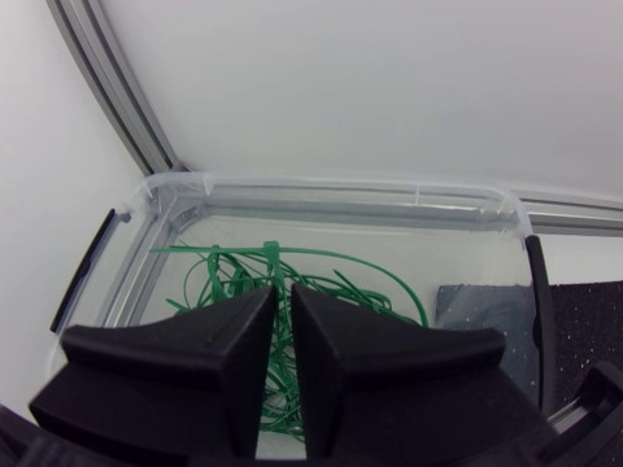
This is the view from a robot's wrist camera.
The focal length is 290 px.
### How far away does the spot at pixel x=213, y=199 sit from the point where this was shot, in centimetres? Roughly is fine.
42 cm

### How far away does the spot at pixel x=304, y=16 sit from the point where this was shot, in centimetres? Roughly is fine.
21 cm

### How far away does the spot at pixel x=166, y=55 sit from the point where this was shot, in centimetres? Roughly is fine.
26 cm

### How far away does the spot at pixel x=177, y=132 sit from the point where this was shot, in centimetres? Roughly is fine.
35 cm

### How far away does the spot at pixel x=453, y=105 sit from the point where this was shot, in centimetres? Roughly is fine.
26 cm

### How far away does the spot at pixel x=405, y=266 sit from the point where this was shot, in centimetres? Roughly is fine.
34 cm

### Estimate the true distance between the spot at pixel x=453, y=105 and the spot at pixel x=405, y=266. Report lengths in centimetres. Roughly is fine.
19 cm

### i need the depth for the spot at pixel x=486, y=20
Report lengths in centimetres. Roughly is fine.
18 cm

